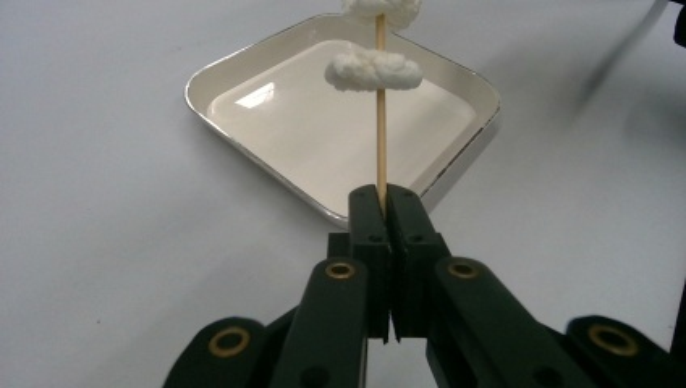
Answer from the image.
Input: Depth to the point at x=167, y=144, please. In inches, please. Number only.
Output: 7.7
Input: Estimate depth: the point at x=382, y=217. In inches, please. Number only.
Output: 3.5
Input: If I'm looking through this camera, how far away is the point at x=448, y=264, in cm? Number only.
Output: 7.0
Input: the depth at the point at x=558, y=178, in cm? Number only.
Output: 20.5
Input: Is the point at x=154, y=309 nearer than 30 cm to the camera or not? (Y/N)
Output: Y.
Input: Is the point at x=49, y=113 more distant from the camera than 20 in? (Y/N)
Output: N.
